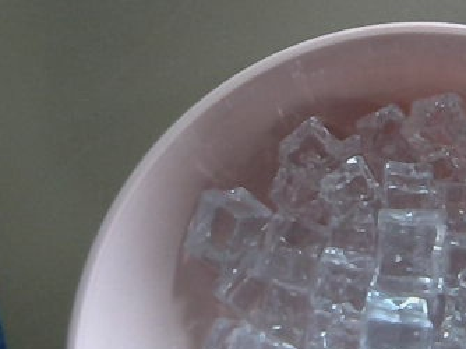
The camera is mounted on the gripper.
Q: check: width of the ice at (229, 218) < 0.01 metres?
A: No
